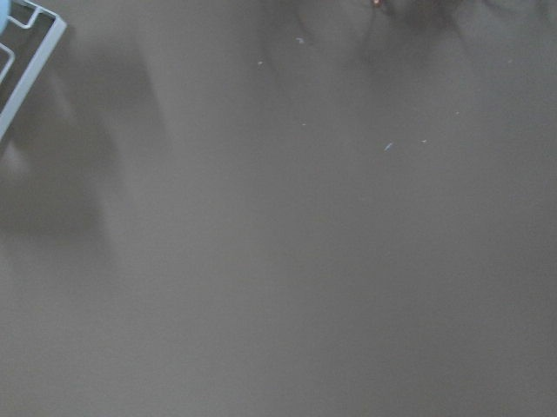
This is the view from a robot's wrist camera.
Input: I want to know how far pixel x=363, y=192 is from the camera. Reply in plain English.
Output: About 37.2 cm from the camera.
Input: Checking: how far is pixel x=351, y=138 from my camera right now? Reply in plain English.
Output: Approximately 38.1 cm.
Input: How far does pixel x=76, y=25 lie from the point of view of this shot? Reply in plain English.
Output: About 41.2 cm from the camera.
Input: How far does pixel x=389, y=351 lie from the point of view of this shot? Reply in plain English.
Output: 35.0 cm from the camera.
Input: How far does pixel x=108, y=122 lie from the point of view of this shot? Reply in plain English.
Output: I'd estimate 39.4 cm.
